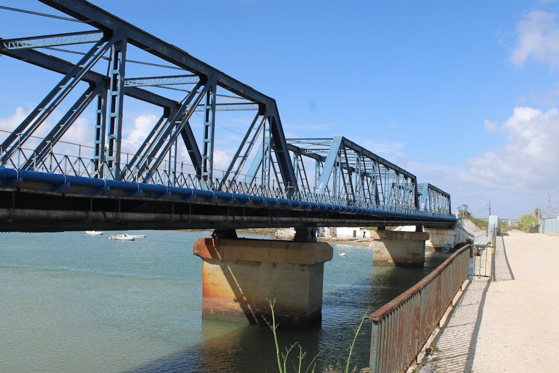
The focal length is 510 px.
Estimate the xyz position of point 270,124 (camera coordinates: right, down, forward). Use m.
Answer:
(-0.41, -2.80, 23.17)

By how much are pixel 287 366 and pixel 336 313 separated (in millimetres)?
9586

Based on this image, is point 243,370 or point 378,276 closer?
point 243,370

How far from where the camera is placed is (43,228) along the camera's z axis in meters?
11.8

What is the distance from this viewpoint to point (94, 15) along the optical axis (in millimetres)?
13278

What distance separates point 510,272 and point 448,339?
14.5 m

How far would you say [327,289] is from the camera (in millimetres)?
33205

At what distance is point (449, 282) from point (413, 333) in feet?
18.7

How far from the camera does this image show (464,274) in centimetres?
1809

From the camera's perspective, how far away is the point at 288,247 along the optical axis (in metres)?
22.1

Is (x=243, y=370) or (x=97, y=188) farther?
(x=243, y=370)

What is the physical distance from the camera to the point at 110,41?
1374 centimetres

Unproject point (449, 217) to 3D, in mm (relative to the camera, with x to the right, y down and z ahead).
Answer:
(24832, 4492, 73740)

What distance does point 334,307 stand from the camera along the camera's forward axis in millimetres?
26642

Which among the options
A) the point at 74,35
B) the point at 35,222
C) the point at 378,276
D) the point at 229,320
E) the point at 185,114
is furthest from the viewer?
the point at 378,276

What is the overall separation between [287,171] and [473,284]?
10.6 metres

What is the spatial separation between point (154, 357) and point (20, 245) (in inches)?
2017

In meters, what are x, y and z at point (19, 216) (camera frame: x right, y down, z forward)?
(-5.42, 0.64, 10.94)

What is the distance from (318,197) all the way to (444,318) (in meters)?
16.8

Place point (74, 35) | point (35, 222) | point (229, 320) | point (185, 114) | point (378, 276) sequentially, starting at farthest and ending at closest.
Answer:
point (378, 276) → point (229, 320) → point (185, 114) → point (74, 35) → point (35, 222)

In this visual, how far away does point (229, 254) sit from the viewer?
23012 millimetres

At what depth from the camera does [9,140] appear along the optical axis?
1190 centimetres
